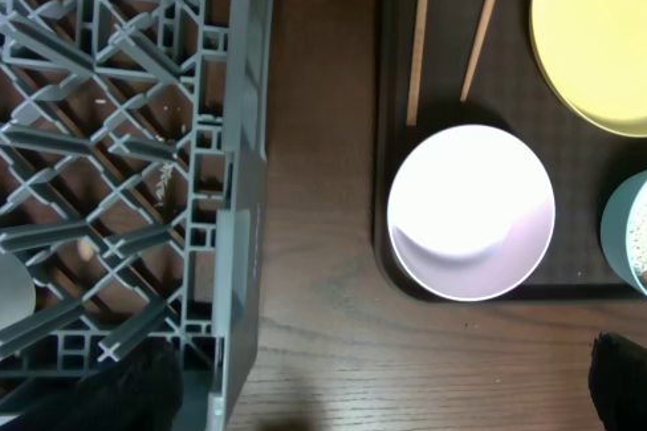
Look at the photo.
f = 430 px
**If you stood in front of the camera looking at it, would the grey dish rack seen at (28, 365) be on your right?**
Yes

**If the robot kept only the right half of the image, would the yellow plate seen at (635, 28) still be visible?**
Yes

